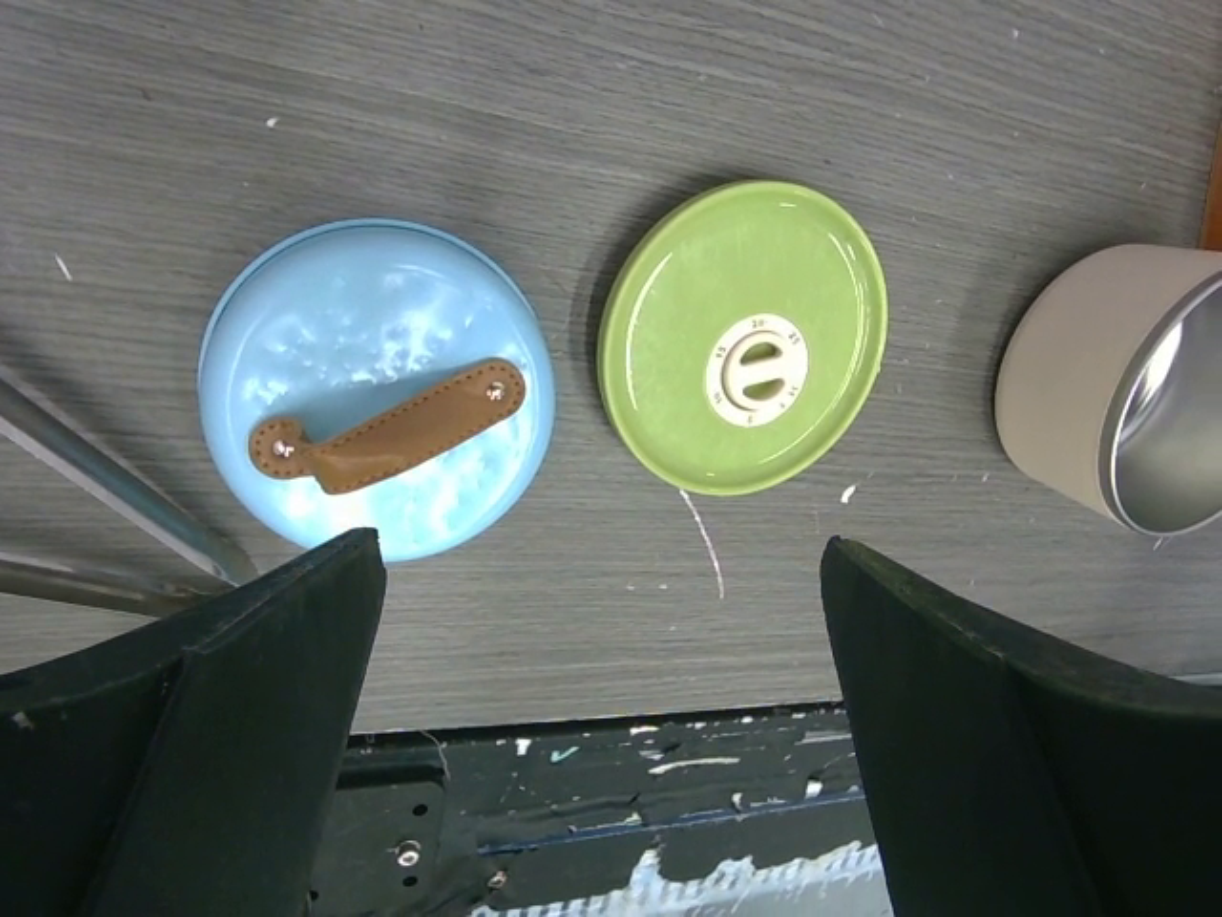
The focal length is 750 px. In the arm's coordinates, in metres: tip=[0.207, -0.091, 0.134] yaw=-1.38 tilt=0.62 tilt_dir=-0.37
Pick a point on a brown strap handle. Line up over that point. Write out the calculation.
Brown strap handle: at (482, 396)
Spot straight below the gripper: (495, 412)
Error right in the image ~ -0.003 m
Error up in the image ~ 0.006 m
Image right, in the arm's axes = (cos(yaw), sin(yaw)) = (cos(-1.38), sin(-1.38)) = (0.190, -0.982)
Image up, in the arm's axes = (-sin(yaw), cos(yaw)) = (0.982, 0.190)
Move = error right * image right + error up * image up = -0.003 * (0.190, -0.982) + 0.006 * (0.982, 0.190) = (0.005, 0.004) m
Target = tip + move = (0.207, -0.091) + (0.005, 0.004) = (0.212, -0.087) m
Length of the move = sqrt(0.005**2 + 0.004**2) = 0.006 m
Lined up before moving (within 0.02 m)? 0.006 < 0.02, so yes
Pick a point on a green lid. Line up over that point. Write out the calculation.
Green lid: at (745, 323)
Spot straight below the gripper: (495, 412)
Error right in the image ~ 0.095 m
Error up in the image ~ 0.019 m
Image right, in the arm's axes = (cos(yaw), sin(yaw)) = (cos(-1.38), sin(-1.38)) = (0.190, -0.982)
Image up, in the arm's axes = (-sin(yaw), cos(yaw)) = (0.982, 0.190)
Move = error right * image right + error up * image up = 0.095 * (0.190, -0.982) + 0.019 * (0.982, 0.190) = (0.037, -0.090) m
Target = tip + move = (0.207, -0.091) + (0.037, -0.090) = (0.244, -0.181) m
Length of the move = sqrt(0.037**2 + (-0.090)**2) = 0.097 m
Lined up before moving (within 0.02 m)? 0.097 >= 0.02, so no
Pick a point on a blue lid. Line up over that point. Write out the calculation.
Blue lid: at (358, 314)
Spot straight below the gripper: (495, 412)
Error right in the image ~ -0.037 m
Error up in the image ~ 0.032 m
Image right, in the arm's axes = (cos(yaw), sin(yaw)) = (cos(-1.38), sin(-1.38)) = (0.190, -0.982)
Image up, in the arm's axes = (-sin(yaw), cos(yaw)) = (0.982, 0.190)
Move = error right * image right + error up * image up = -0.037 * (0.190, -0.982) + 0.032 * (0.982, 0.190) = (0.024, 0.042) m
Target = tip + move = (0.207, -0.091) + (0.024, 0.042) = (0.231, -0.049) m
Length of the move = sqrt(0.024**2 + 0.042**2) = 0.048 m
Lined up before moving (within 0.02 m)? 0.048 >= 0.02, so no
